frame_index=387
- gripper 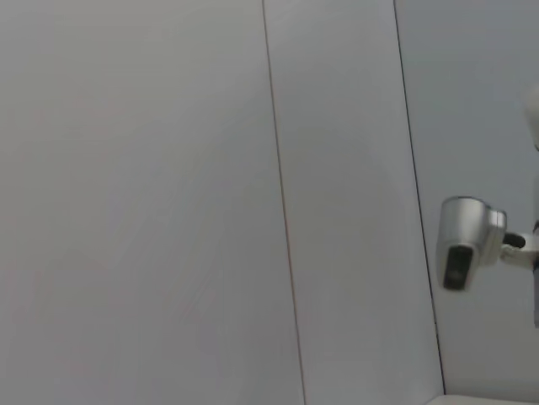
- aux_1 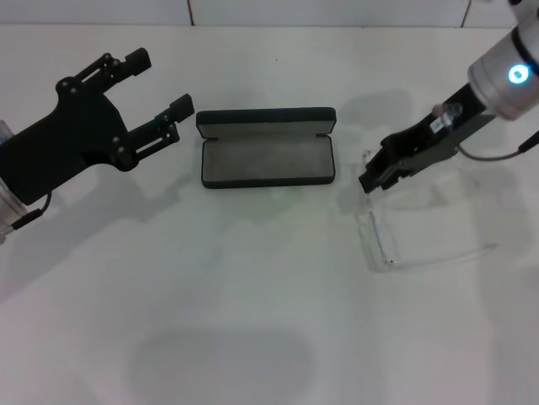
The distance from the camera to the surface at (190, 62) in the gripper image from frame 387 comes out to 54.5 cm.
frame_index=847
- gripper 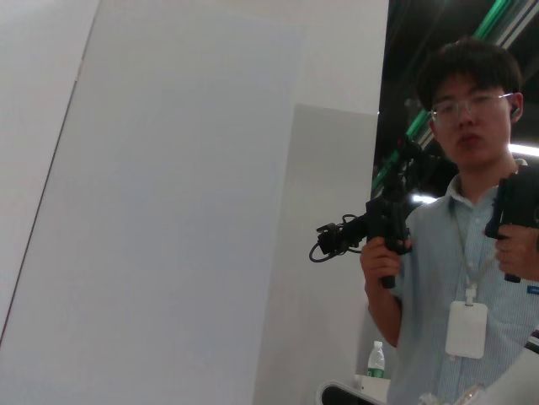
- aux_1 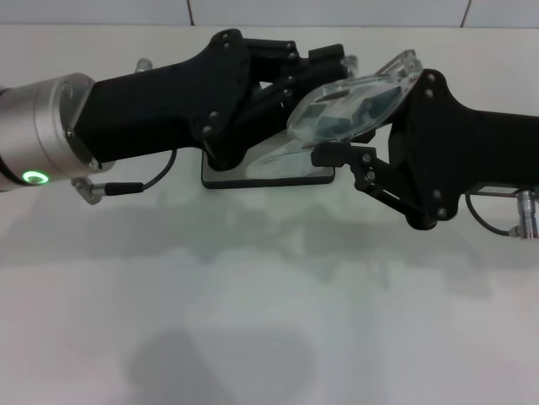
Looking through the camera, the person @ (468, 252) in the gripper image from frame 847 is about 95.6 cm away.
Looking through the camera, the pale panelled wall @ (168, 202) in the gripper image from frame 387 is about 50.7 cm away.
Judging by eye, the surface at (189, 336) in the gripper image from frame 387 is 50.8 cm from the camera.
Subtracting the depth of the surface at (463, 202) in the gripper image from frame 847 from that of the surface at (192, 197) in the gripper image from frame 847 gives -16.9 cm.
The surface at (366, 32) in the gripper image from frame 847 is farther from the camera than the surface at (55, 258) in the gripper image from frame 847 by 110.2 cm.
